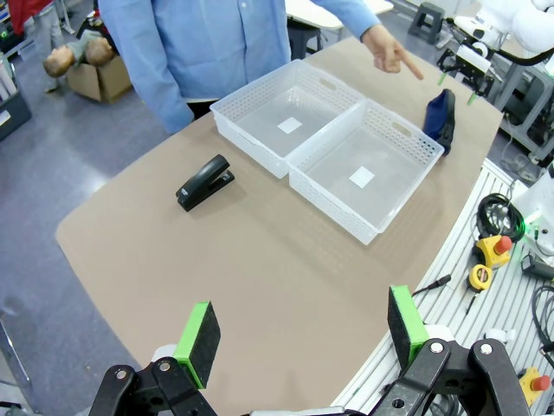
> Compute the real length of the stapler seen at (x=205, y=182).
roughly 0.116 m
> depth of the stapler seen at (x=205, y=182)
roughly 0.562 m
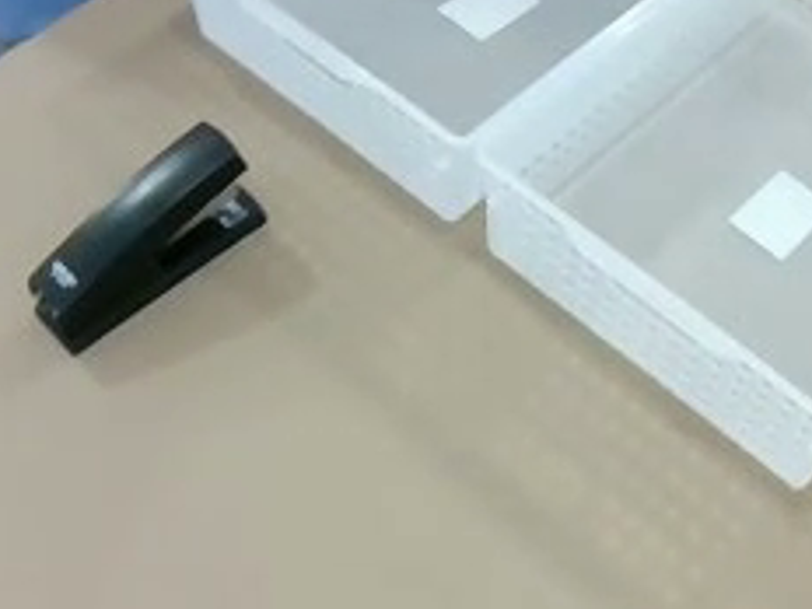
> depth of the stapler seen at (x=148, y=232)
roughly 0.561 m
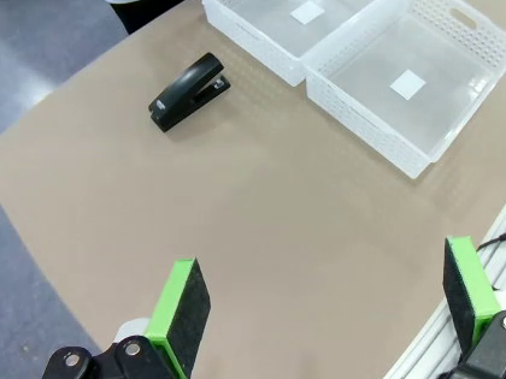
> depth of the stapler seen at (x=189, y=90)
roughly 0.561 m
